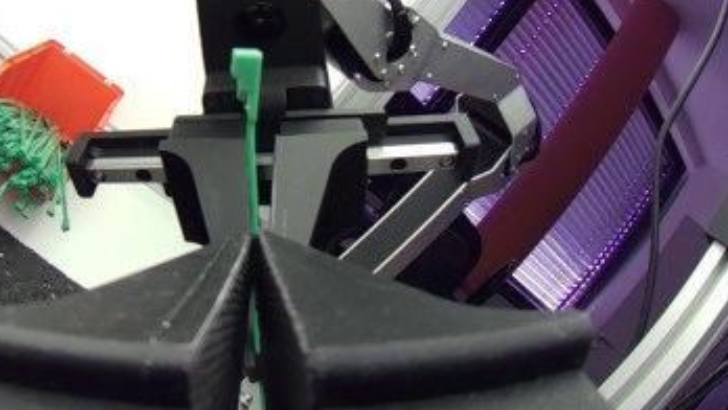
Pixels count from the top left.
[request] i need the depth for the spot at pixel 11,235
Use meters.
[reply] 0.378 m
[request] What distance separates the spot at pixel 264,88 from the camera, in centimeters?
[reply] 16.5 cm
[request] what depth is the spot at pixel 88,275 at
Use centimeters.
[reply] 45.3 cm
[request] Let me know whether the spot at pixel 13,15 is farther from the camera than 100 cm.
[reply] no
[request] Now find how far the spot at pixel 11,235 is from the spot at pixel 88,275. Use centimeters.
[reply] 10.0 cm
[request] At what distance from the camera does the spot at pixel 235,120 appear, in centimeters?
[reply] 16.5 cm
